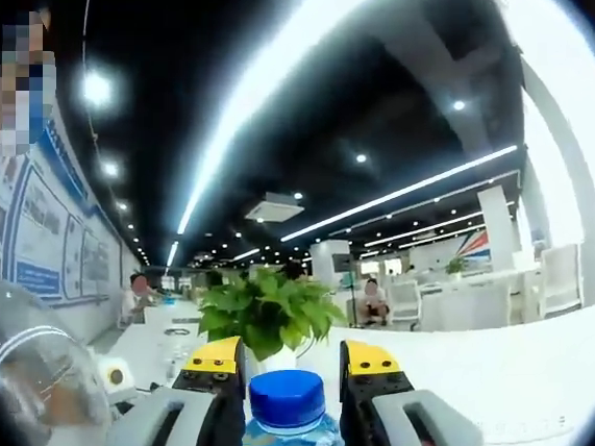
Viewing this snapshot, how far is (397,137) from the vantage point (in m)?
2.64

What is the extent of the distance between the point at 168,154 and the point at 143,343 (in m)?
2.63

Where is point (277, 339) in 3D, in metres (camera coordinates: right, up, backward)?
(-0.043, -0.255, -0.436)

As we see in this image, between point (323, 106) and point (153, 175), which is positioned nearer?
point (323, 106)

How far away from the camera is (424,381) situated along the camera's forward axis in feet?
1.17

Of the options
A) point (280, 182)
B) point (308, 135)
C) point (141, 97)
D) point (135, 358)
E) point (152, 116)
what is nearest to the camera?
point (135, 358)

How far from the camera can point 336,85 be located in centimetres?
195.9

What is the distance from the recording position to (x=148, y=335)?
89.7cm

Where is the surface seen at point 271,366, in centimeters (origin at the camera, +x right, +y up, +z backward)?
(-6.5, -36.2, -47.1)

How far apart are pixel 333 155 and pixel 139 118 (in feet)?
8.72

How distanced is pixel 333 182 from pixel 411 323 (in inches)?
97.57

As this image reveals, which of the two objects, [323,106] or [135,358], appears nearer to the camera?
[135,358]

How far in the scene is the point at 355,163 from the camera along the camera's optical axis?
318.6 cm

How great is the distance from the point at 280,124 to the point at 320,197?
6.125 feet

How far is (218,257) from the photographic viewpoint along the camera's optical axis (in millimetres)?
5673

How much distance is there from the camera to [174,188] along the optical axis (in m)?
3.30

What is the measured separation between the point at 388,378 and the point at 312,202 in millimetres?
4199

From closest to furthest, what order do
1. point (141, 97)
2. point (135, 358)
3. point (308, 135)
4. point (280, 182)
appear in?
1. point (135, 358)
2. point (141, 97)
3. point (308, 135)
4. point (280, 182)

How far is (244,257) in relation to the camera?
5.85 meters

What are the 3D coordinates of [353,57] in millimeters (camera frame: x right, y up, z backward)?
(539, 1588, -1623)

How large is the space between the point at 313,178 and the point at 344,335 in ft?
9.31

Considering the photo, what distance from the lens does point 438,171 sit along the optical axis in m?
3.25

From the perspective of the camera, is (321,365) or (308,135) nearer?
(321,365)
